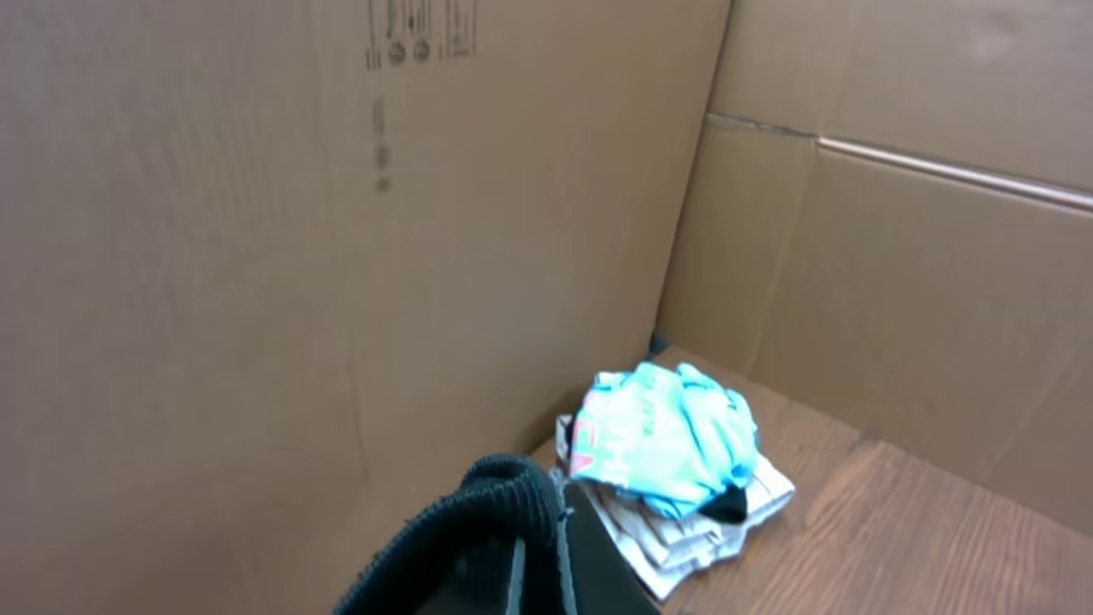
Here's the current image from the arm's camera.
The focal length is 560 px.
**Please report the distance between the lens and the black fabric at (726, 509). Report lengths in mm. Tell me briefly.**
The range from the camera to the black fabric at (726, 509) is 690 millimetres.

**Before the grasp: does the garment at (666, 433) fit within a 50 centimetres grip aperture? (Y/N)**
Y

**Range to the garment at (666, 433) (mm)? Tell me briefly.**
Relative to the camera, the garment at (666, 433) sits at a depth of 705 millimetres.

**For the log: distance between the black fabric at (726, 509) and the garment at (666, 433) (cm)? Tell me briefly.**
Going straight from the black fabric at (726, 509) to the garment at (666, 433) covers 11.9 centimetres.

